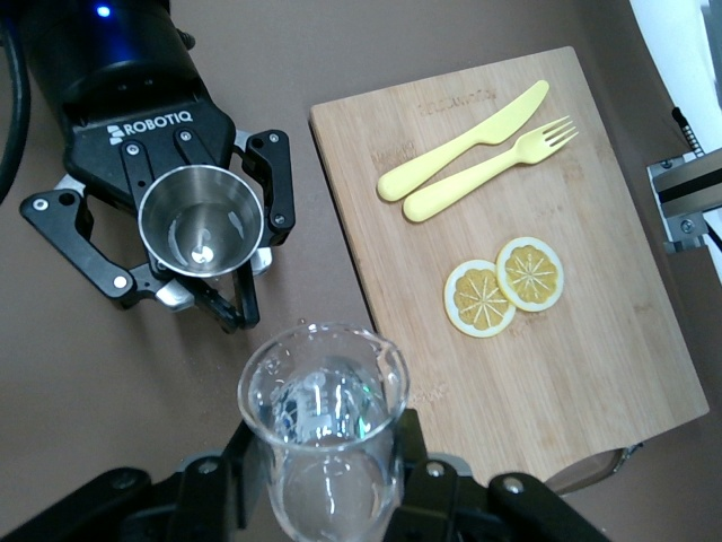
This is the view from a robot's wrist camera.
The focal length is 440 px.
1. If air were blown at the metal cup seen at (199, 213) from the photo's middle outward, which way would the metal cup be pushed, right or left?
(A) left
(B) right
A
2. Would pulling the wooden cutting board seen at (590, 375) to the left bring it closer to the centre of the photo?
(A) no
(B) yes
B
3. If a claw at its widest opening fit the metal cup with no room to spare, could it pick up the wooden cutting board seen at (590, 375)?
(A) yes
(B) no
B
